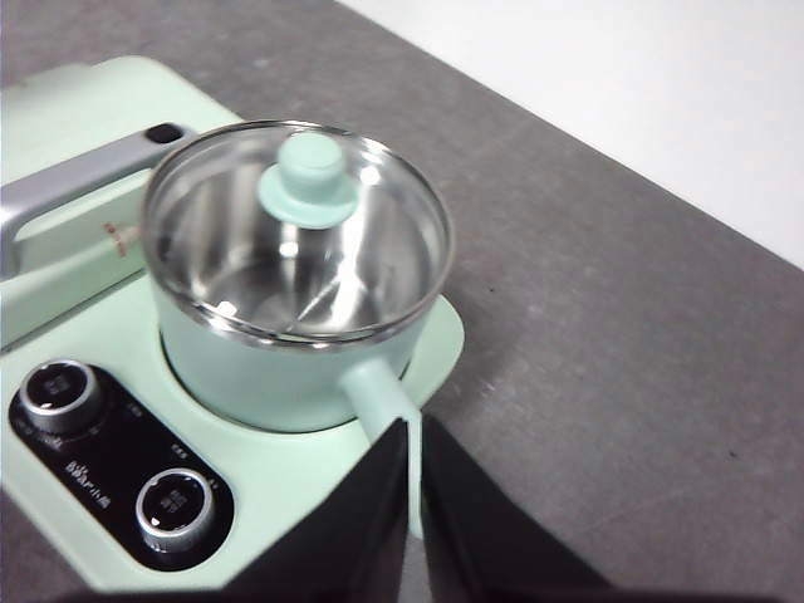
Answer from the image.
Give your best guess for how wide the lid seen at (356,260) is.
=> 0.154 metres
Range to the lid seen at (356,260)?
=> 0.340 metres
